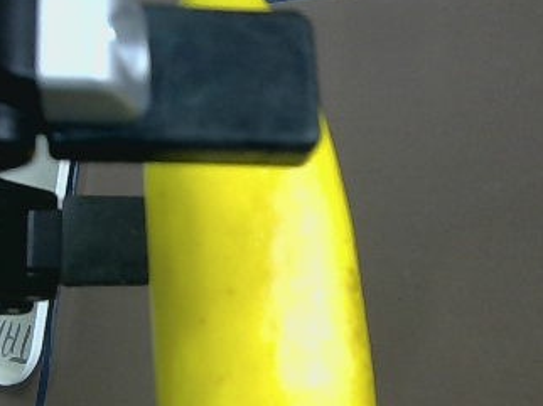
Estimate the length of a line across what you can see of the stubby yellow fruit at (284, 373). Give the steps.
True span: about 4.0 cm
Opposite edges: (158, 388), (369, 364)
Apparent span = sqrt((369 - 158)^2 + (388 - 364)^2) = 212 px
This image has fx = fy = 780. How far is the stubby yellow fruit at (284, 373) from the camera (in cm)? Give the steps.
Depth = focal length * true span / apparent span = 780 * 4.0 / 212 = 14.7 cm
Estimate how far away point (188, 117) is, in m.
0.119
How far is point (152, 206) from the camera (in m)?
0.155
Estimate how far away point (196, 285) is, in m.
0.146
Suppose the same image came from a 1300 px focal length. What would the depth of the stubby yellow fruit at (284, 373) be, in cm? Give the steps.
Depth = focal length * true span / apparent span = 1300 * 4.0 / 212 = 24.5 cm
